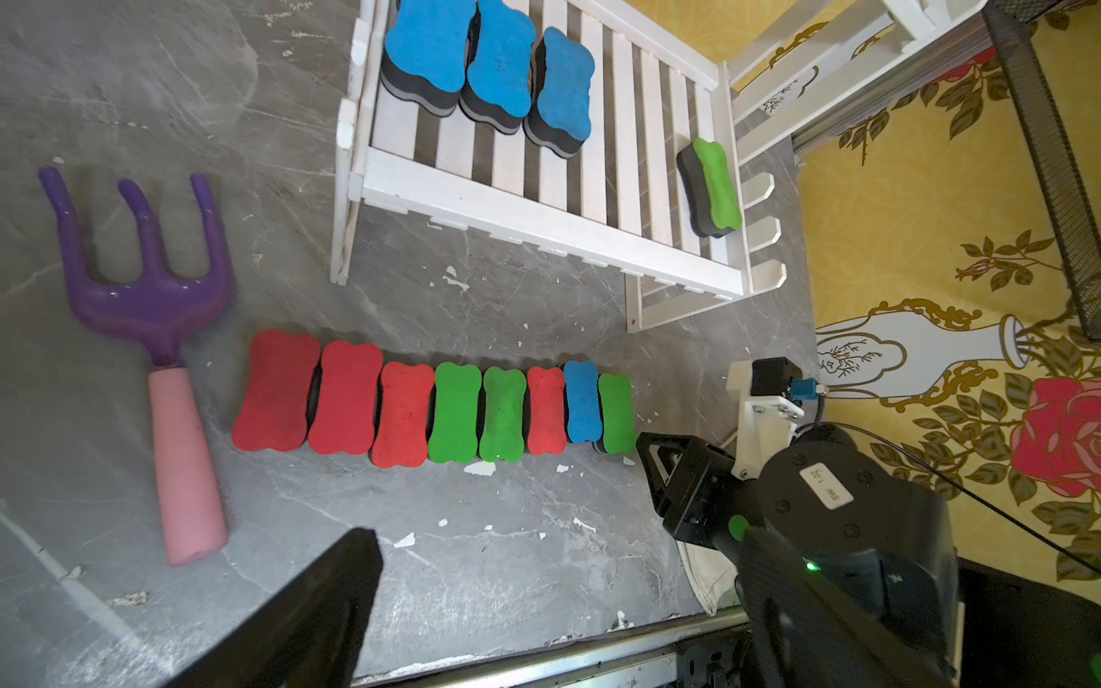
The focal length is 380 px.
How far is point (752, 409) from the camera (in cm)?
29.8
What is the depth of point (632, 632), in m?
0.356
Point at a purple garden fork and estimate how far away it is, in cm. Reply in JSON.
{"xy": [151, 311], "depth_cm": 23.0}
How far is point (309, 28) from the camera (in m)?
0.318
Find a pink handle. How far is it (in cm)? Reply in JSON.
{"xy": [192, 519], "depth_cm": 21.1}
